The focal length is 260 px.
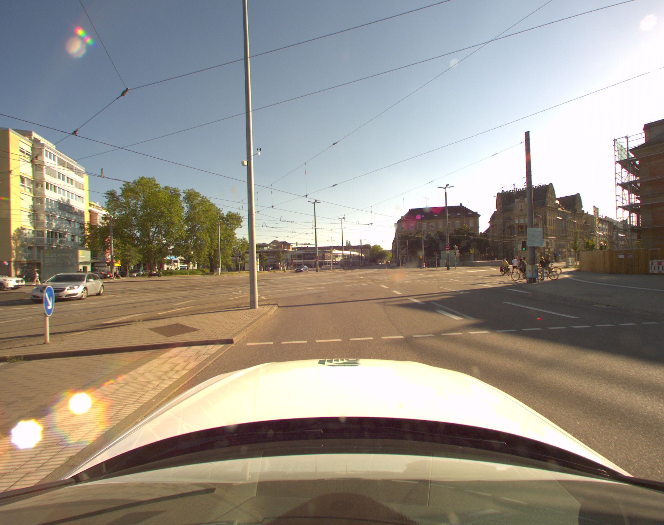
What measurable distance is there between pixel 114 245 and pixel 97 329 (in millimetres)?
52086

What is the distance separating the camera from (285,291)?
14.8 metres

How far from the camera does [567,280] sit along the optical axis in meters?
17.0

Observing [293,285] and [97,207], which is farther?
[97,207]

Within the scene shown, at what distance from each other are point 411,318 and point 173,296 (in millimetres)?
13281

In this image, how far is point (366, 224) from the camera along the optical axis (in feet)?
85.7

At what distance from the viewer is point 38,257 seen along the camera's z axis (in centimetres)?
4309

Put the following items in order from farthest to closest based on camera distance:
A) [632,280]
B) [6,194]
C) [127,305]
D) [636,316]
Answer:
[6,194], [632,280], [127,305], [636,316]

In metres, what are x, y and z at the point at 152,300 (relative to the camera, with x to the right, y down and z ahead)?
(-9.00, 1.86, 12.93)

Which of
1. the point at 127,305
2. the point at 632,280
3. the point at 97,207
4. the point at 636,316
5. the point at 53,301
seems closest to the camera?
the point at 53,301

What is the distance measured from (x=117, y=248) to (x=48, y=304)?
5371 centimetres

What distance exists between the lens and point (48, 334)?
6.34m

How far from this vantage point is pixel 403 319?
24.0 ft

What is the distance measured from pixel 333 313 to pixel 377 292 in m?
5.92

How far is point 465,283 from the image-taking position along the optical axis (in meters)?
17.9

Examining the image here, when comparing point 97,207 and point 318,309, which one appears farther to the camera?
point 97,207

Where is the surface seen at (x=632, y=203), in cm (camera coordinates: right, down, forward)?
(2644, -510, 2201)

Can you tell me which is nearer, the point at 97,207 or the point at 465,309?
the point at 465,309

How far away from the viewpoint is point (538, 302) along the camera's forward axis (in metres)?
9.76

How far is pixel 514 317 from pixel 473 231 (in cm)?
7485

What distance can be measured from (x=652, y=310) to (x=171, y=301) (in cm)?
1819

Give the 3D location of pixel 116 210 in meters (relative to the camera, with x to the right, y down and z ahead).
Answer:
(-45.53, -10.92, 54.58)

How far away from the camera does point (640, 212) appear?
2227cm
